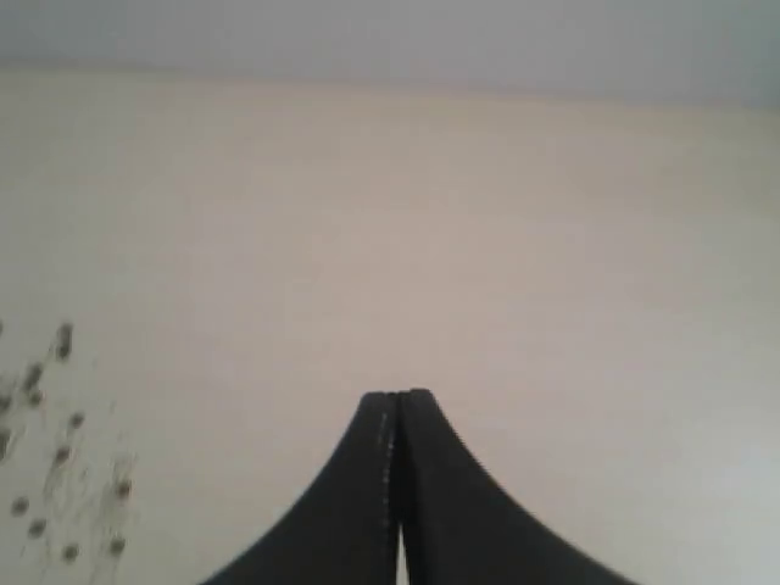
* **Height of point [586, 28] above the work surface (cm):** 8.2
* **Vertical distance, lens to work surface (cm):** 43.1
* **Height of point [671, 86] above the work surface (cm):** 2.3
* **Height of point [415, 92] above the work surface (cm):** 0.0
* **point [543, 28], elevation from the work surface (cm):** 8.0
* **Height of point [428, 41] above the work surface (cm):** 5.6
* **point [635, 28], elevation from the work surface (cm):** 8.6
